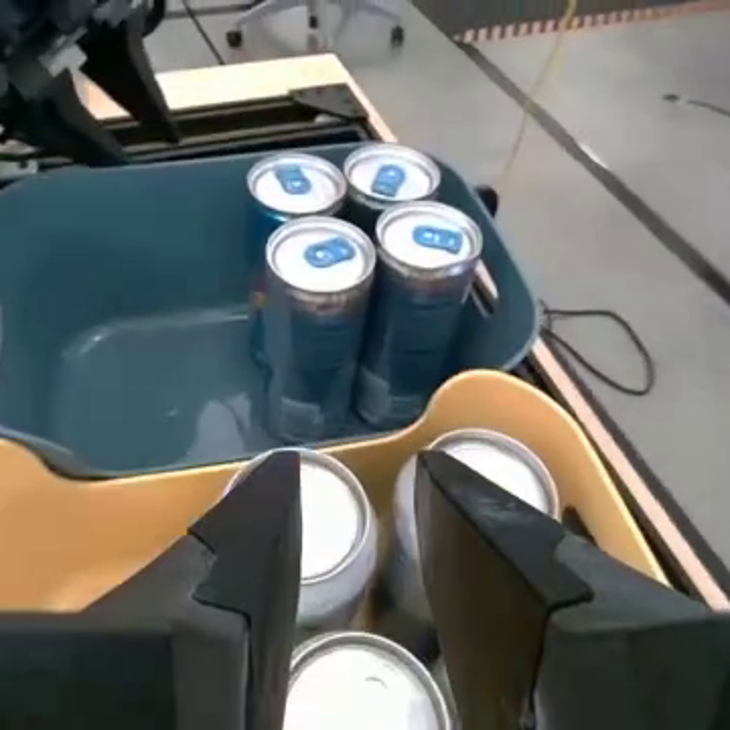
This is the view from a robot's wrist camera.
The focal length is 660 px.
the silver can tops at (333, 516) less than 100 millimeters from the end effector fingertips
no
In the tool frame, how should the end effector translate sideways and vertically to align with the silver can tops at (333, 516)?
right by 4 millimeters, then down by 79 millimeters
